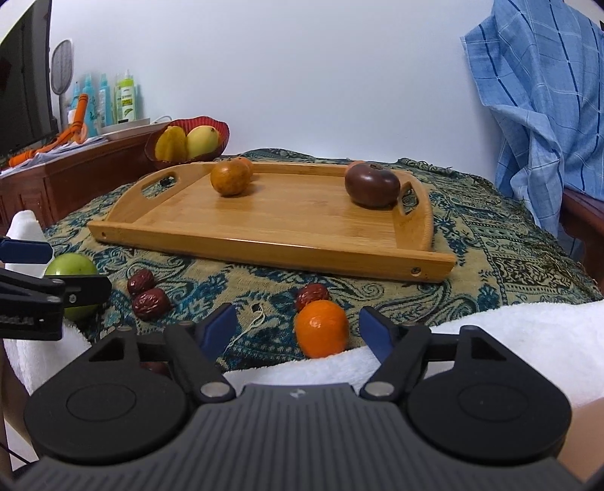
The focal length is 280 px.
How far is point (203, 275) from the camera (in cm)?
22.7
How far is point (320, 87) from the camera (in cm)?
68.9
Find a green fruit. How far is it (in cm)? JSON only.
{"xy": [70, 263], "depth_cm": 17.1}
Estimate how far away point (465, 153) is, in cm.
67.1
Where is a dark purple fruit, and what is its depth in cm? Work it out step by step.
Position in the image: (372, 186)
Edges: (345, 185), (400, 185)
Apparent size = 400 - 345 = 55 px
Real size ~ 6.3 cm
Depth = focal length * real size / apparent size = 280 * 6.3 / 55 = 32.1 cm
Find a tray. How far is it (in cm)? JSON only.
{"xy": [296, 217], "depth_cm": 29.7}
